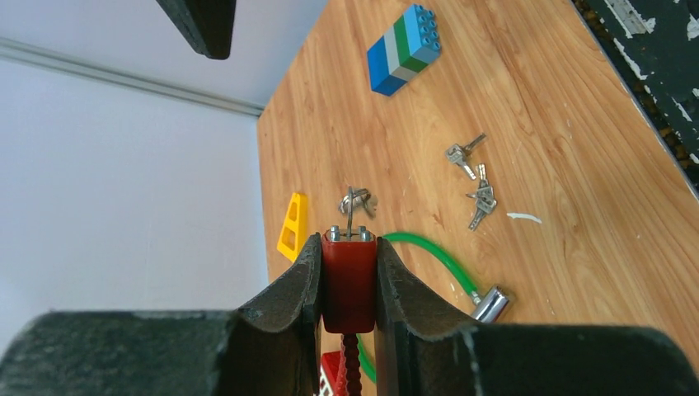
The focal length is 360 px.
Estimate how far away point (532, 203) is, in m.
0.31
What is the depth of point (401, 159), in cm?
46.1
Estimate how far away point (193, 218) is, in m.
0.78
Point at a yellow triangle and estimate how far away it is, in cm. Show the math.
Location: (292, 237)
Edges: (287, 257), (304, 196)
Apparent size = √((304 − 287)² + (257 − 196)²) = 63 px
True size ≈ 12.2 cm
Depth = focal length × true size / apparent size = 360 × 12.2 / 63 = 69.7 cm
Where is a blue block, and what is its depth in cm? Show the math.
Location: (387, 82)
Edges: (370, 48), (393, 93)
Apparent size = √((393 − 370)² + (93 − 48)²) = 51 px
True size ≈ 7.1 cm
Depth = focal length × true size / apparent size = 360 × 7.1 / 51 = 50.1 cm
